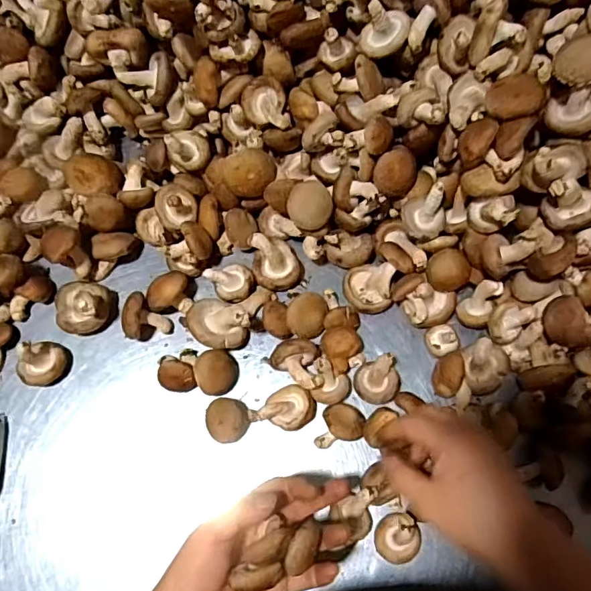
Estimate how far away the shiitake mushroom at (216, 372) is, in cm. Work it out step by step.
Edges: (216, 349), (216, 396)
Physical size: about 4.4 cm
Size in the image = 396 - 349 = 47 px
Focal length: about 490 px
Depth = focal length * physical size / size in the image = 490 * 4.4 / 47 = 45.9 cm
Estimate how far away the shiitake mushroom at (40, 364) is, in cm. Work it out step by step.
Edges: (16, 364), (71, 364)
Physical size: about 5.2 cm
Size in the image = 71 - 16 = 55 px
Depth = focal length * physical size / size in the image = 490 * 5.2 / 55 = 46.3 cm
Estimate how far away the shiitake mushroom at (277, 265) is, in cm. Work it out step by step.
Edges: (276, 238), (276, 291)
Physical size: about 5.3 cm
Size in the image = 291 - 238 = 53 px
Depth = focal length * physical size / size in the image = 490 * 5.3 / 53 = 49.0 cm
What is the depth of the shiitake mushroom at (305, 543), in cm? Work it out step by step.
Edges: (312, 518), (293, 576)
Physical size: about 4.4 cm
Size in the image = sqrt((312 - 293)^2 + (576 - 518)^2) = 61 px
Depth = focal length * physical size / size in the image = 490 * 4.4 / 61 = 35.3 cm
